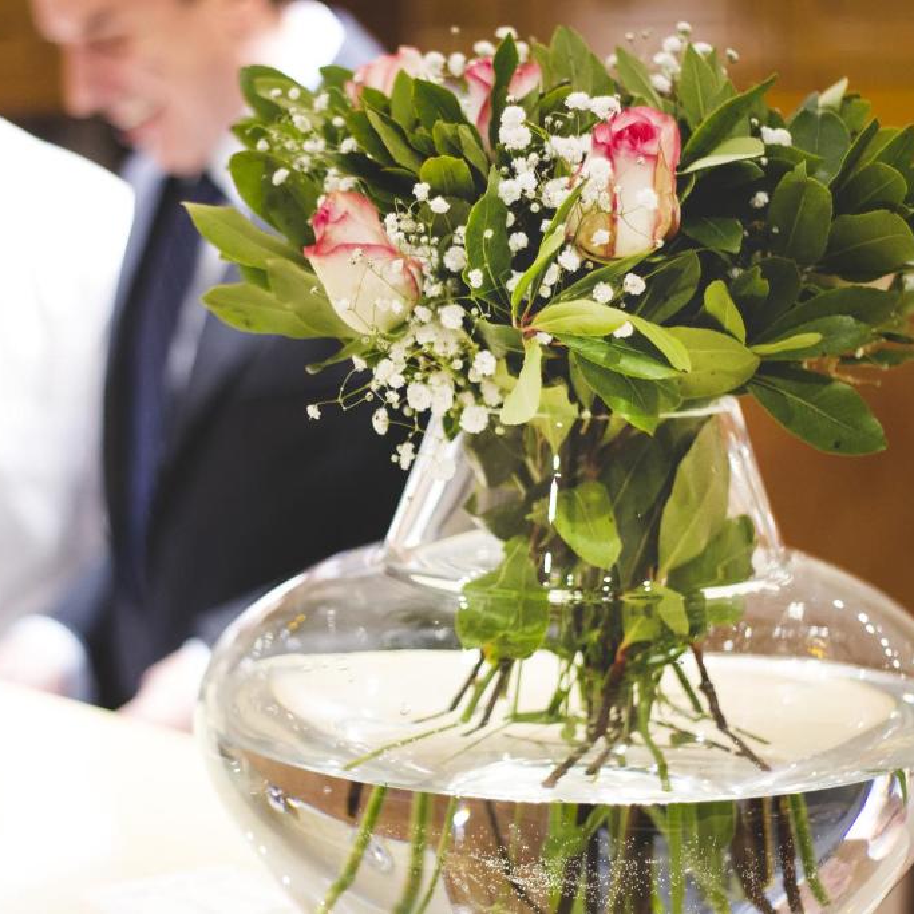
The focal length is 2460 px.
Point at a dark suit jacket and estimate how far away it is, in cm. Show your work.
Pixel: (229, 482)
Endpoints: (119, 701), (378, 50)
Apparent size = sqrt((378 - 119)^2 + (701 - 50)^2) = 701 px
Real size ≈ 54.8 cm
Distance from the camera = focal length * real size / apparent size = 2460 * 54.8 / 701 = 192.3 cm
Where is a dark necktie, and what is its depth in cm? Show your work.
Pixel: (151, 364)
Endpoints: (122, 582), (175, 179)
Apparent size = sqrt((175 - 122)^2 + (582 - 179)^2) = 406 px
Real size ≈ 33.2 cm
Distance from the camera = focal length * real size / apparent size = 2460 * 33.2 / 406 = 201.2 cm
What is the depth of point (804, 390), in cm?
108.3
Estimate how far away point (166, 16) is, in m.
2.072
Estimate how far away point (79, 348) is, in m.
2.266
